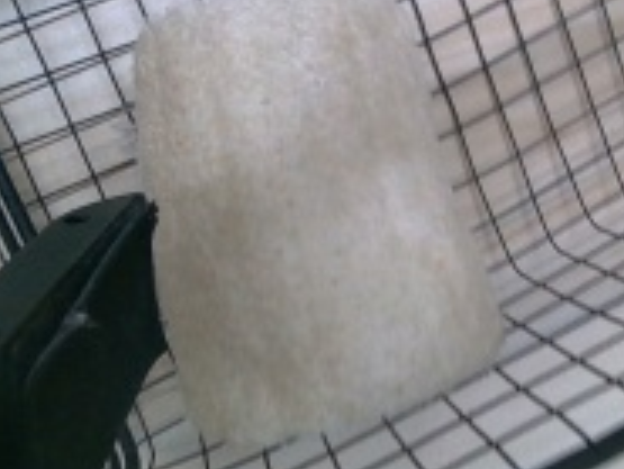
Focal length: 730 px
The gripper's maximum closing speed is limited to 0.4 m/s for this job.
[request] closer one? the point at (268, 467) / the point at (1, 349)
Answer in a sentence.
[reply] Between the point at (268, 467) and the point at (1, 349), the one that comes first in depth is the point at (1, 349).
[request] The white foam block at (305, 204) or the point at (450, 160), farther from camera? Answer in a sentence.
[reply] Of the two, the white foam block at (305, 204) and the point at (450, 160), the farther is the point at (450, 160).
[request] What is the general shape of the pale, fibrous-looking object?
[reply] Roughly rectangular with rounded corners
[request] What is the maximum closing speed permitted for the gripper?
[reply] 0.4 m/s
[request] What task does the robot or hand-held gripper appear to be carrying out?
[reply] The gripper appears to be picking up or placing a pale object in a wire basket.
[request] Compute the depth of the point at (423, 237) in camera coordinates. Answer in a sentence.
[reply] Measured from the camera, the point at (423, 237) is 13 cm away.
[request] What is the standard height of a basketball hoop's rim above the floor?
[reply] 10 feet (about 3.05 metres)
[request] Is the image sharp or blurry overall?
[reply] Blurry
